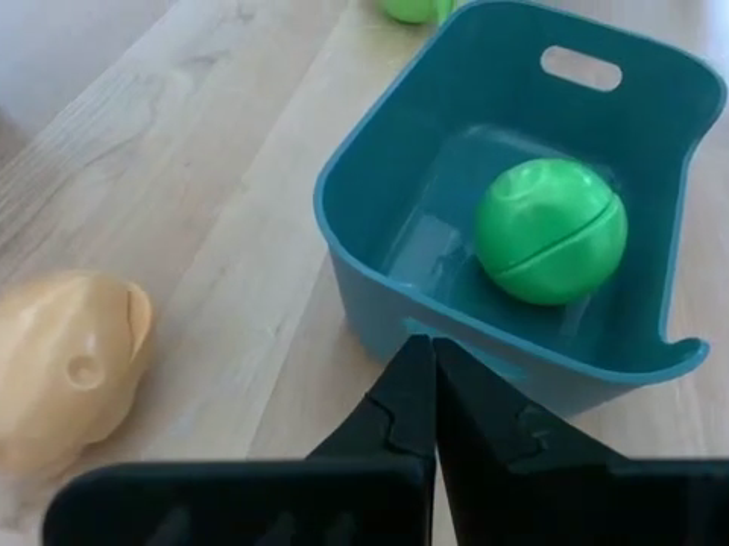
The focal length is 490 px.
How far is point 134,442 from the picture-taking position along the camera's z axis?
5.80 inches

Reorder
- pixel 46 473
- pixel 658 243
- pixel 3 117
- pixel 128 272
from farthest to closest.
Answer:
pixel 3 117
pixel 128 272
pixel 658 243
pixel 46 473

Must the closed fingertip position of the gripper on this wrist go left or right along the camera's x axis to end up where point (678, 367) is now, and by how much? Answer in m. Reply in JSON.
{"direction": "right", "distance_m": 0.055}

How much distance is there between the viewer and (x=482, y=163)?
0.224 meters

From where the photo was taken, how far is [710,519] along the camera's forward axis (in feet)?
0.115

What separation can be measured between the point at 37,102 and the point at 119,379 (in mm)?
173

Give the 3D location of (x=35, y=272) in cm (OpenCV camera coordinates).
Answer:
(-11.7, 0.0, 18.1)

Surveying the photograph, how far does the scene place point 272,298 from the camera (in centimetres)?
17.9

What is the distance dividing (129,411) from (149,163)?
113 millimetres

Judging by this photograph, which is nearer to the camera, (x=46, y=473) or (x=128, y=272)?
(x=46, y=473)

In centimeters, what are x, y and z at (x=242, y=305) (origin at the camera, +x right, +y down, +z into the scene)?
(-4.3, 1.2, 17.7)

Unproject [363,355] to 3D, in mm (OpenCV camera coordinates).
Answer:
(0, 28, 167)

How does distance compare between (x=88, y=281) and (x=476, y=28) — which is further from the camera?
(x=476, y=28)

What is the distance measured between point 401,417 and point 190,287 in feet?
0.431

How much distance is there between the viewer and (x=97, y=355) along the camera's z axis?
13.0 cm

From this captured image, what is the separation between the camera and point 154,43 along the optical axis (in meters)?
0.272

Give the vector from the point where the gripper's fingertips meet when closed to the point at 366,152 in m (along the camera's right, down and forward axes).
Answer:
(-0.015, -0.058, 0.047)

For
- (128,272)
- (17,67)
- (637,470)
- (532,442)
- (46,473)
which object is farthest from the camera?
(17,67)

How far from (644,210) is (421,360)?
0.469 ft

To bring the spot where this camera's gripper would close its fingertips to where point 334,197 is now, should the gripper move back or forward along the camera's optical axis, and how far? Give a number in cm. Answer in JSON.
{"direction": "forward", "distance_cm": 3.3}

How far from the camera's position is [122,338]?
13.7 cm

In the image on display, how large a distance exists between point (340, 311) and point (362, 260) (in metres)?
0.020

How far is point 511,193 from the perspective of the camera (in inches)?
6.37

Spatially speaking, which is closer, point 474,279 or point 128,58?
point 474,279

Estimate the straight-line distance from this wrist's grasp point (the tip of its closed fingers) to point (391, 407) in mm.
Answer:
38

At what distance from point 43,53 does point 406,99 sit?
0.205 m

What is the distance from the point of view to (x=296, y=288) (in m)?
0.182
